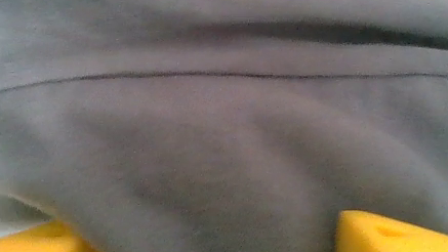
- the t-shirt at [201, 34] up/down offset (gripper frame) (centimetres; count up as positive): +3.8
- end effector advance needed to reach the t-shirt at [201, 34] (centimetres): 2.8
